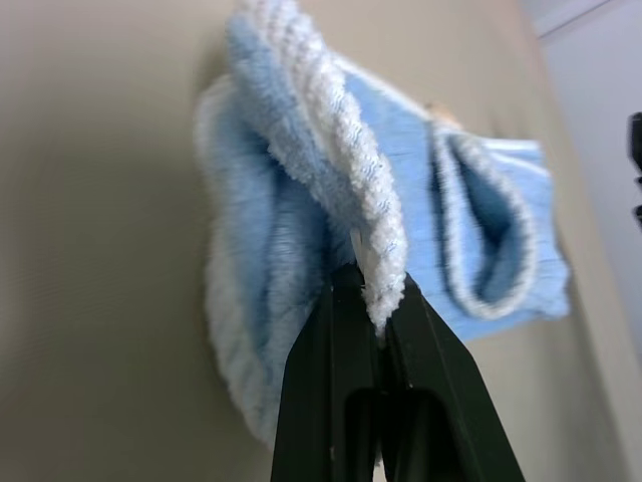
(1) How far does the point at (x=437, y=268) lie from the point of view of this shot?
Solution: 14.6 cm
(2) Give the depth of the point at (x=221, y=147) relative to the camera.
Solution: 9.8 cm
(3) If you measured from the camera, how much farther would the point at (x=430, y=192) be than the point at (x=364, y=138)?
Solution: 8.7 cm
(4) what is distance between the point at (x=308, y=268) and the point at (x=39, y=100)
Solution: 7.0 cm
